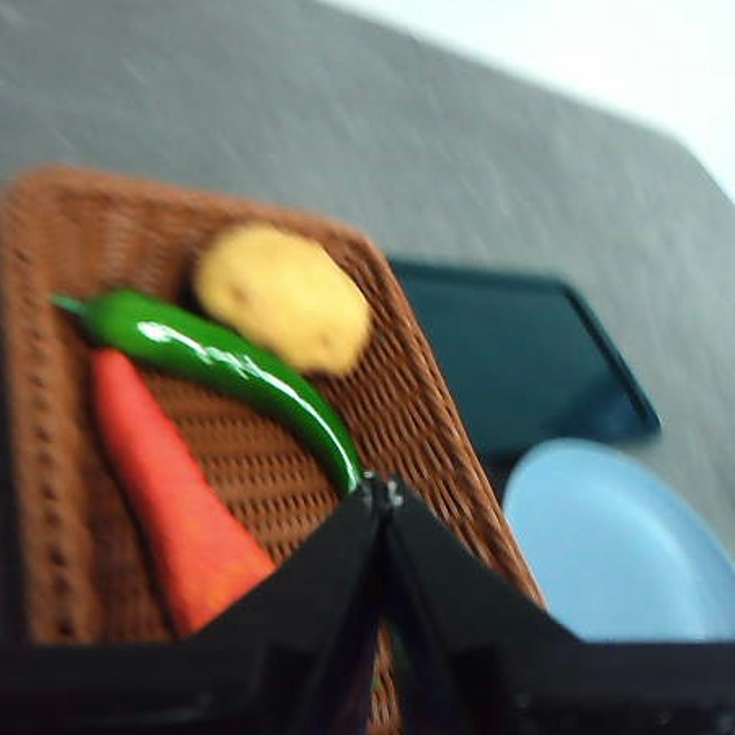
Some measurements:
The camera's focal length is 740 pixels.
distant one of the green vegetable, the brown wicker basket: The green vegetable.
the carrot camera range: 280 millimetres.
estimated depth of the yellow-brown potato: 341 millimetres.
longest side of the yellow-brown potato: 93 millimetres.
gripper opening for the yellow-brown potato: 59 millimetres.
